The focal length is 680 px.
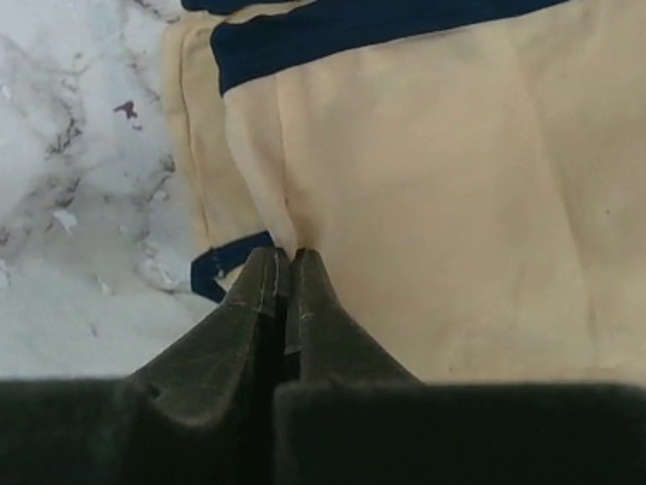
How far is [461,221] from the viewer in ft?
0.61

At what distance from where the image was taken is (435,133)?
0.18 meters

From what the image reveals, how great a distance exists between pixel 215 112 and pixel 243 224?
0.117 ft

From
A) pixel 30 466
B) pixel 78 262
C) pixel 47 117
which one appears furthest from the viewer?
pixel 78 262

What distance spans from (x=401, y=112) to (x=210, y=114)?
0.05m

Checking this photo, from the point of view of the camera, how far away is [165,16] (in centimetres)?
17.8

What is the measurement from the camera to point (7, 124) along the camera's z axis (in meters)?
0.20

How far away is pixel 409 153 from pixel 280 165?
0.119 ft

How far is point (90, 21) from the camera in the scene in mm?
182

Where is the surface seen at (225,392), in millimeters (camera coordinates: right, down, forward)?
(-11, 16, 74)

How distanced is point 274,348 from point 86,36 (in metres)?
0.13

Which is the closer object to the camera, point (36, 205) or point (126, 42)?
point (126, 42)

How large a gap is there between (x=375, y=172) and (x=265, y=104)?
0.04m

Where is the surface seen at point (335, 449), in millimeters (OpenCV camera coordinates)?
(1, 9, 32)

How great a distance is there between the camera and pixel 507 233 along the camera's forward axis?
0.18 metres

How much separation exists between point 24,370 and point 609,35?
228 millimetres

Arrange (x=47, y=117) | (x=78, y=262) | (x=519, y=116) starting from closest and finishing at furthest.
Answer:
1. (x=519, y=116)
2. (x=47, y=117)
3. (x=78, y=262)

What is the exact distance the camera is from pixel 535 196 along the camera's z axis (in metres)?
0.18

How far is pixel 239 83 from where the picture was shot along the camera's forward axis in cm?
18.0

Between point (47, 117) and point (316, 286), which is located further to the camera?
point (47, 117)

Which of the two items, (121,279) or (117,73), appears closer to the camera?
(117,73)

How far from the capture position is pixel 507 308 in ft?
0.63

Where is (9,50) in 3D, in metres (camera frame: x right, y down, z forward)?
(-0.091, -0.056, 0.190)
